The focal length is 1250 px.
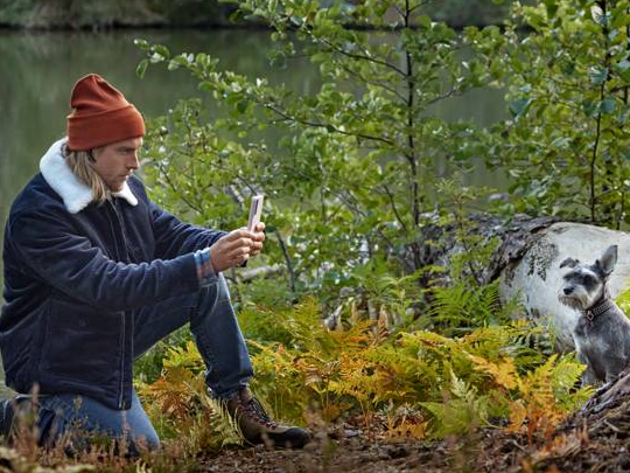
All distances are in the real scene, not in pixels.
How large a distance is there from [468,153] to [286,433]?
261 cm

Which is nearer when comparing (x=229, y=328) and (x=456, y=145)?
(x=229, y=328)

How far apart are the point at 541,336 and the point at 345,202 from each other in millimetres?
1654

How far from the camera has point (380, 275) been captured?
708 cm

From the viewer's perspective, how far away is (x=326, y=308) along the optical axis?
766cm

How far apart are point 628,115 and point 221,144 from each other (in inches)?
98.5

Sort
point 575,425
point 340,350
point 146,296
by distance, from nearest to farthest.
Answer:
1. point 575,425
2. point 146,296
3. point 340,350

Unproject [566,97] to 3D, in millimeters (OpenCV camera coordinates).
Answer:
(1397, -771, 6923)

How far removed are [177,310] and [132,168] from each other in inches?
25.3

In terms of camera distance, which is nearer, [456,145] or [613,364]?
[613,364]

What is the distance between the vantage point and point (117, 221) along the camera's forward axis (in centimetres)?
506

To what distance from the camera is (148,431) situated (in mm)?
4988

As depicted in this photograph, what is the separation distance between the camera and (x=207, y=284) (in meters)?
4.87

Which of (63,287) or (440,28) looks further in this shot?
(440,28)

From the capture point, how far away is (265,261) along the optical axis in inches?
359

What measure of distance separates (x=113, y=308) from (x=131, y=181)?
2.92ft

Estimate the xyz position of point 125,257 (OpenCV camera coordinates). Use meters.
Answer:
(-0.77, 0.09, 5.09)

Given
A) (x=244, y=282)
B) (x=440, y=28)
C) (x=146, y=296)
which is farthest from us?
(x=244, y=282)

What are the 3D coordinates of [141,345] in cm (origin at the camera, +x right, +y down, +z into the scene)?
(-72, 45, 524)

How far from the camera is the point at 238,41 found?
117 ft

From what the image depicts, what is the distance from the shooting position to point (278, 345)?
605 cm

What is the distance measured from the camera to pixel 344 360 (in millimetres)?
5690

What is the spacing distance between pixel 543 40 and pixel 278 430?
3282 mm
